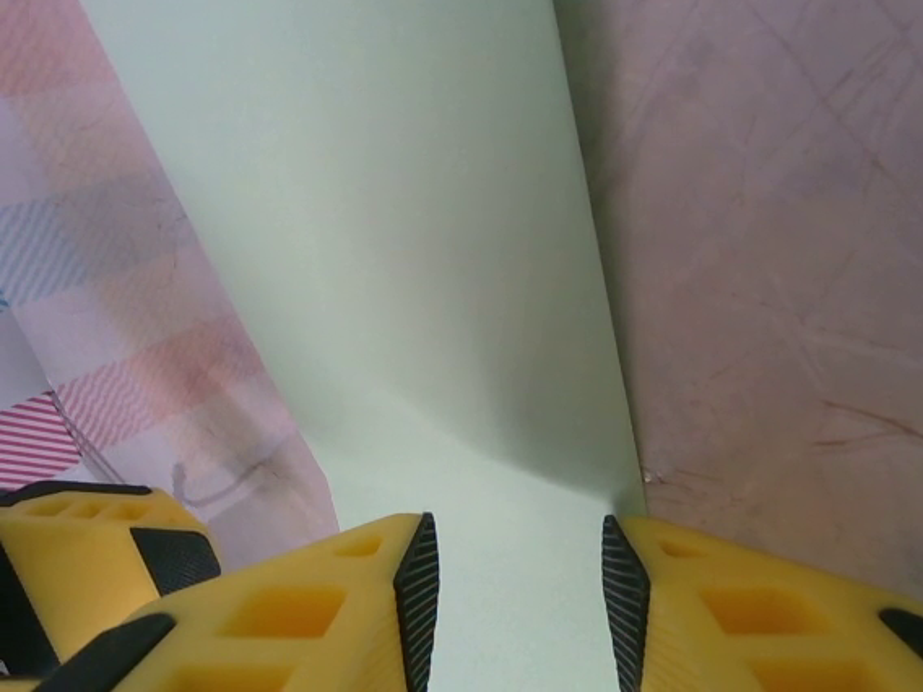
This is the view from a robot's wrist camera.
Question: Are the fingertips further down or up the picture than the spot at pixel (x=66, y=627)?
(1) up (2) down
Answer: (1) up

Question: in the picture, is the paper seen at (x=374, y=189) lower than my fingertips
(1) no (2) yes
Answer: (1) no

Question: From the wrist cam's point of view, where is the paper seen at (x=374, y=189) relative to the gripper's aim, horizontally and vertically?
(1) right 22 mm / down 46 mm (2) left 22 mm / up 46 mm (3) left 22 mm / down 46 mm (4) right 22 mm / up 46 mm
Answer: (2) left 22 mm / up 46 mm

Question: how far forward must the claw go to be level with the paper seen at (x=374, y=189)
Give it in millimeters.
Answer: 24 mm.

